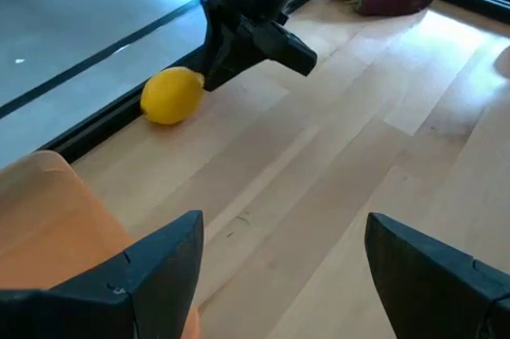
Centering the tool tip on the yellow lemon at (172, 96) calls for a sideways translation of 0.09 m left.
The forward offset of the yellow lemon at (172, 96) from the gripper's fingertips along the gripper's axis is 0.26 m.
